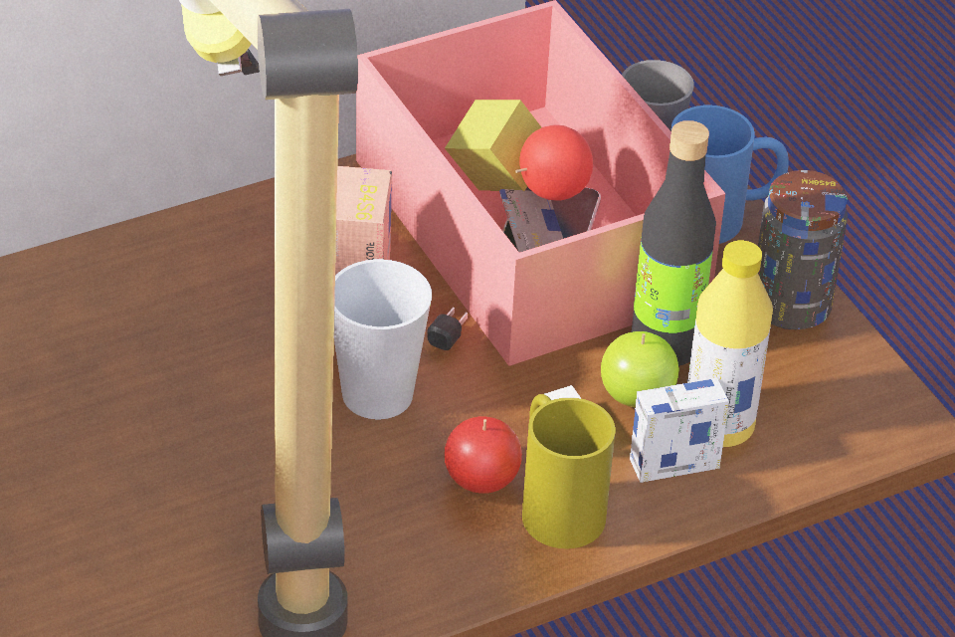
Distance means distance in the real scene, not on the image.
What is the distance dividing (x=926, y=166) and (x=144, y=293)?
1.584 m

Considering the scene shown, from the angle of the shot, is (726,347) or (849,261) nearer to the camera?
(726,347)

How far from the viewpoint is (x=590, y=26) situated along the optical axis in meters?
3.869

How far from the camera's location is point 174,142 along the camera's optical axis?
9.063ft

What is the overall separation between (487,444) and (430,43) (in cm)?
44.8

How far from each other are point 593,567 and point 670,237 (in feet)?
0.920

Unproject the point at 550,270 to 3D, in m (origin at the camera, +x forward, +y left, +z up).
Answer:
(2.269, -0.060, 0.040)

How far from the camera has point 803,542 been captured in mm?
3159

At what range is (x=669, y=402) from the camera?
2185mm

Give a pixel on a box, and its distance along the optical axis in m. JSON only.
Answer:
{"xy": [678, 429], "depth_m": 2.196}

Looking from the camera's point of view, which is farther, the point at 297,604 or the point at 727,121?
the point at 727,121

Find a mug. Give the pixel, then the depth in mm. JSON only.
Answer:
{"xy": [567, 471], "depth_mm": 2111}

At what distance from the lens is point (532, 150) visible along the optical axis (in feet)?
7.772

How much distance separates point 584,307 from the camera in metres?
2.319

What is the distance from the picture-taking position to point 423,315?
2199 mm

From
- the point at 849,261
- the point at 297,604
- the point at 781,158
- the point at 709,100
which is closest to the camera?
the point at 297,604

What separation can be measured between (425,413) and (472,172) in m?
0.262

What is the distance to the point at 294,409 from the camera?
6.238 ft

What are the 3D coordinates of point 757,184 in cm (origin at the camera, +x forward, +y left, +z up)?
(362.8, -37.0, 17.7)
